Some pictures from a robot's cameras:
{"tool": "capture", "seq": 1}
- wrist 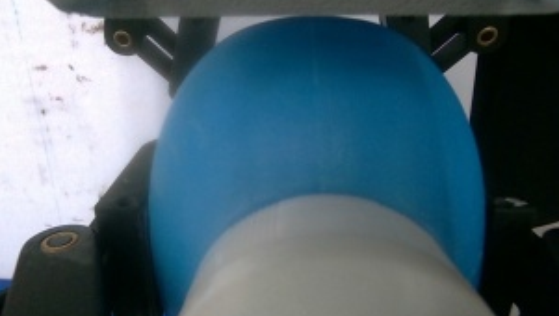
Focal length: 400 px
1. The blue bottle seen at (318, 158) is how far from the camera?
approximately 73 mm
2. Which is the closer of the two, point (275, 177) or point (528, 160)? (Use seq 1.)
point (275, 177)
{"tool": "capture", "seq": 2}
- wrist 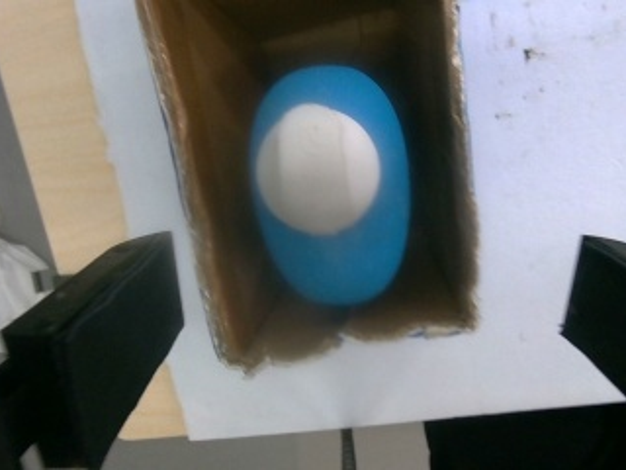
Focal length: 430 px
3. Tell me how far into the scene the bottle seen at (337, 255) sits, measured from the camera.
approximately 136 mm
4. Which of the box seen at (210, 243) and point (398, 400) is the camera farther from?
point (398, 400)
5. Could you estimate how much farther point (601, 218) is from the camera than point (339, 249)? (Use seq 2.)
approximately 148 mm
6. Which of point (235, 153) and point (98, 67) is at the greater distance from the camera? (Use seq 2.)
point (98, 67)
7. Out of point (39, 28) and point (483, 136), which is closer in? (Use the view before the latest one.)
point (39, 28)
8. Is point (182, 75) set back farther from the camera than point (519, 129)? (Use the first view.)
no
